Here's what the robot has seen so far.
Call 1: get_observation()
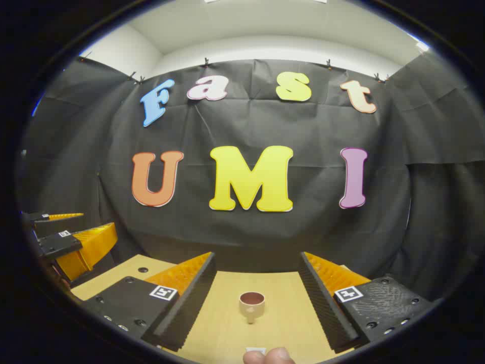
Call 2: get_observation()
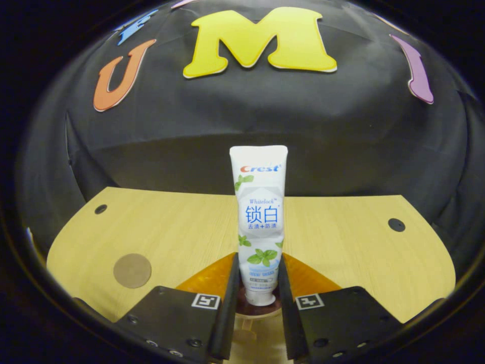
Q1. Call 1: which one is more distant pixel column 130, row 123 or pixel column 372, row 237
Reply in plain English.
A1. Pixel column 130, row 123, by depth.

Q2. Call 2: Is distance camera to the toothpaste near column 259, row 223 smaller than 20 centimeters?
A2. yes

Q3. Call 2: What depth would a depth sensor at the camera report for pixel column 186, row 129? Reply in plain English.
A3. Pixel column 186, row 129 sits about 39.1 centimeters away.

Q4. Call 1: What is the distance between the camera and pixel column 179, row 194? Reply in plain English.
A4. 70.2 centimeters from the camera.

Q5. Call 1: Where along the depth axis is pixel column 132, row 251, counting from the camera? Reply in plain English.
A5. The camera is 67.2 centimeters from pixel column 132, row 251.

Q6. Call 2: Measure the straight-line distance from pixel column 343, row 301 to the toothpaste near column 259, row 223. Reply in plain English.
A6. Approximately 8.4 centimeters.

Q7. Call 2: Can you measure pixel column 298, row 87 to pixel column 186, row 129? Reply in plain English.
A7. Looks like 28.6 centimeters.

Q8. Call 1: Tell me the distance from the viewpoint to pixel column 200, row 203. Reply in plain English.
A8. Roughly 69.0 centimeters.

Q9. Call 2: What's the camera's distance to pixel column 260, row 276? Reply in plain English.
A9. The depth is 10.8 centimeters.

